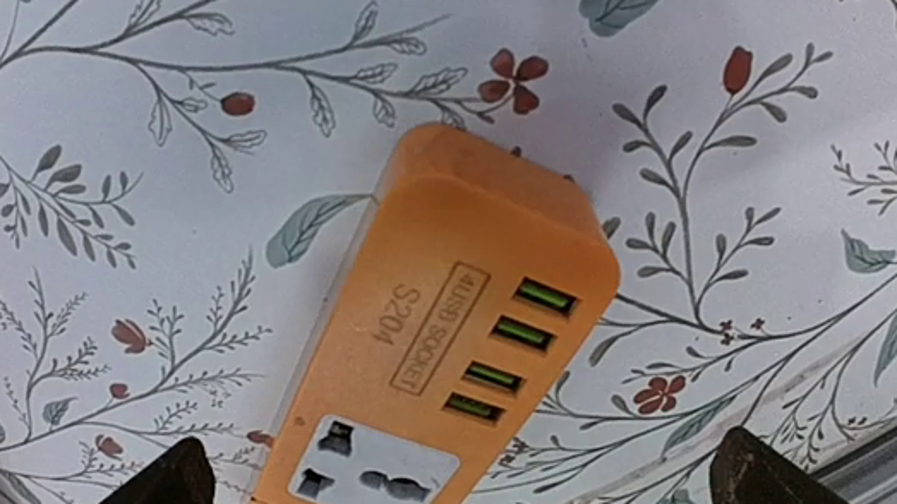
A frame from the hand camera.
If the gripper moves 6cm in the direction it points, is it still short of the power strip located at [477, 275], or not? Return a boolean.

False

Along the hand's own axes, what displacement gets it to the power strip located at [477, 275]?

Right by 0.3cm, up by 2.5cm, forward by 2.7cm

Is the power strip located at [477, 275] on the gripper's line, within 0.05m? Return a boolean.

True

